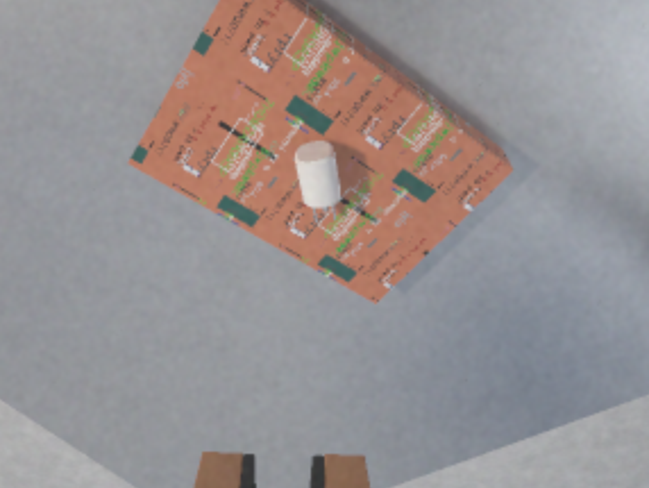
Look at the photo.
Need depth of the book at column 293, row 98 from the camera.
In this image, the depth of the book at column 293, row 98 is roughly 36.9 cm.
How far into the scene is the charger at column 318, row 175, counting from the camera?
The distance between the lens and the charger at column 318, row 175 is 36.4 cm.
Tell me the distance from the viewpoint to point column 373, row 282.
The estimated depth of point column 373, row 282 from the camera is 45.5 cm.
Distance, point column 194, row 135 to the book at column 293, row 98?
A string stretched from point column 194, row 135 to the book at column 293, row 98 would measure 7.1 cm.
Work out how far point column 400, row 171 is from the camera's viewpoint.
Measured from the camera, point column 400, row 171 is 39.9 cm away.
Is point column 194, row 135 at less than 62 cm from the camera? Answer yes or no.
Yes
